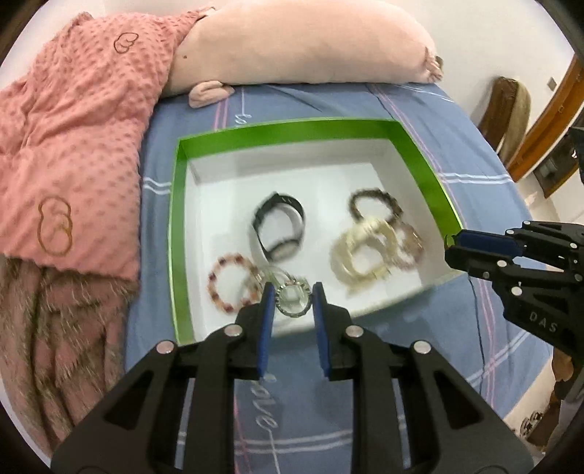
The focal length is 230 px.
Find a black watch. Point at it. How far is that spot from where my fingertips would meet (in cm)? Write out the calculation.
Where the fingertips would meet: at (291, 291), depth ≈ 13.1 cm
Black watch: at (284, 249), depth ≈ 21.7 cm
Forward = object depth - fingertip depth = 21.7 - 13.1 = 8.6 cm
Right of the fingertips ≈ -0.6 cm
Down from the fingertips ≈ -1.9 cm
Total distance = √(forward² + right² + down²) = √(8.6² + (-0.6)² + (-1.9)²) = 8.8 cm
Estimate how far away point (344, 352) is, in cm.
7.0
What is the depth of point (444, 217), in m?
0.210
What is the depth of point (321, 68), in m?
0.339
